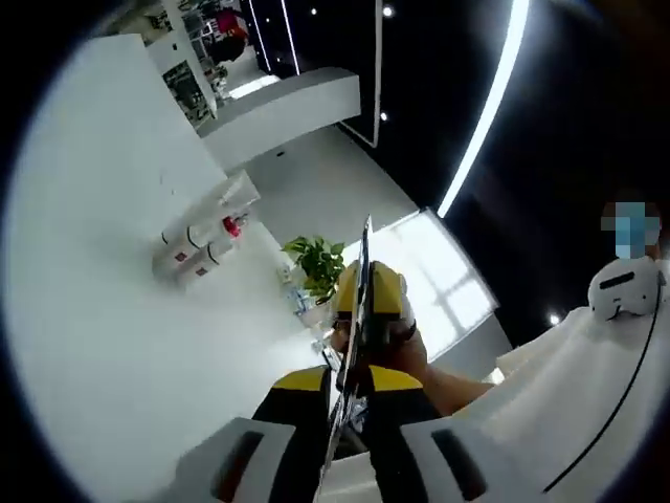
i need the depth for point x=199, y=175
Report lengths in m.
Estimated at 0.6 m.
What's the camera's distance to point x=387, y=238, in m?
About 2.9 m.
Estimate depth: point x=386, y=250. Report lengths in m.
2.8 m or so.
